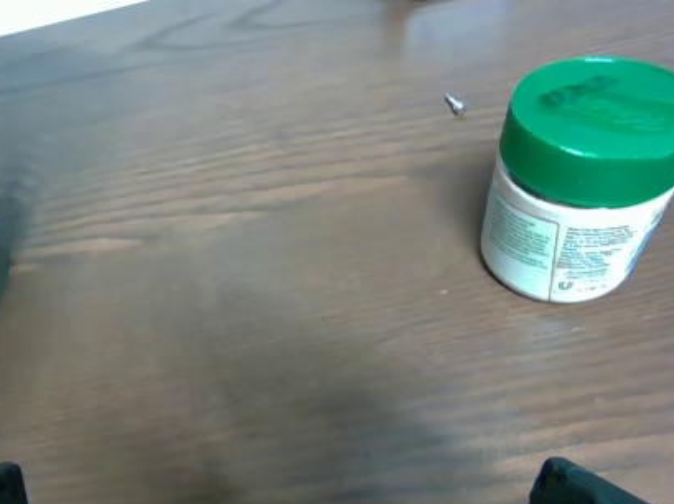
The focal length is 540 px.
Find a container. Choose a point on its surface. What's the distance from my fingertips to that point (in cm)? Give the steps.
Where the fingertips would meet: pixel (267, 486), depth: about 9.5 cm
Container: pixel (607, 114), depth: about 19.3 cm
Ahead = object depth - fingertip depth = 19.3 - 9.5 = 9.8 cm
Right of the fingertips: about 12.3 cm
Down from the fingertips: about -10.0 cm
Total distance = sqrt(ahead^2 + right^2 + down^2) = sqrt(9.8^2 + 12.3^2 + (-10.0)^2) = 18.6 cm
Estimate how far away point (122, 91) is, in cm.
41.6
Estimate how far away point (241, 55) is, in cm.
42.4
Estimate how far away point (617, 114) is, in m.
0.192
